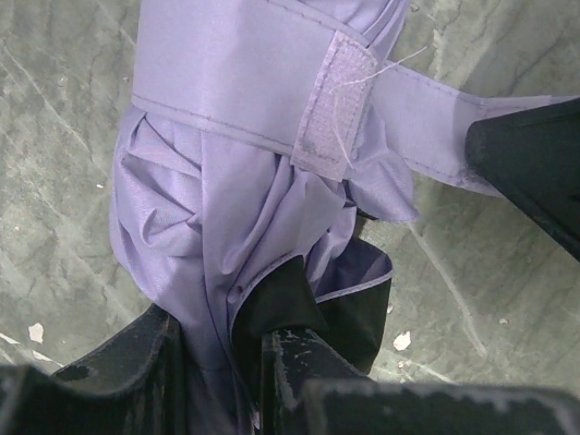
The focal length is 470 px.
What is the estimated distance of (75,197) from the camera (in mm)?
159

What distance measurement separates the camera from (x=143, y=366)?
75 mm

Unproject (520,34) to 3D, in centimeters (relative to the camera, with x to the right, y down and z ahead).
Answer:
(7.0, -5.6, 15.0)

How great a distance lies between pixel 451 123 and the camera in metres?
0.156

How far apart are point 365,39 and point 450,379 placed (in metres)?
0.143

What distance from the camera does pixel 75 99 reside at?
148 millimetres

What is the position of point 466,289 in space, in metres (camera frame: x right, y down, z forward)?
(0.064, 0.027, 0.178)

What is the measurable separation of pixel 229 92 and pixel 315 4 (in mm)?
24

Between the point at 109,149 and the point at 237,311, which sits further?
the point at 109,149

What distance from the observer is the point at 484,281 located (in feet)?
0.581

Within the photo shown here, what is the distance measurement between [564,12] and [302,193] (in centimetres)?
10.7

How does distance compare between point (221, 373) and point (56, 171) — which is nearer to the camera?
point (221, 373)

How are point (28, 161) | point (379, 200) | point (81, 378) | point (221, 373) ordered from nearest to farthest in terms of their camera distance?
point (81, 378) < point (221, 373) < point (379, 200) < point (28, 161)

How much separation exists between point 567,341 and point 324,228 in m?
0.129

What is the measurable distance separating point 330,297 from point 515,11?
0.334 ft

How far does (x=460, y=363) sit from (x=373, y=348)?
2.46 inches

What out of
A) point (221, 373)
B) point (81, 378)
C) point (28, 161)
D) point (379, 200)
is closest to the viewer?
point (81, 378)

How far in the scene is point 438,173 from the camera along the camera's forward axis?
6.31 inches

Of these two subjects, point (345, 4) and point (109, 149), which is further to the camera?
point (109, 149)

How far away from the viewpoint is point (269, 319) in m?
0.101

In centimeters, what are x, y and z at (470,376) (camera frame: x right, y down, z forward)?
(7.1, 6.3, 19.1)

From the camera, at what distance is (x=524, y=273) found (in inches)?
6.96

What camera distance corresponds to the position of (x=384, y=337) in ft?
0.600
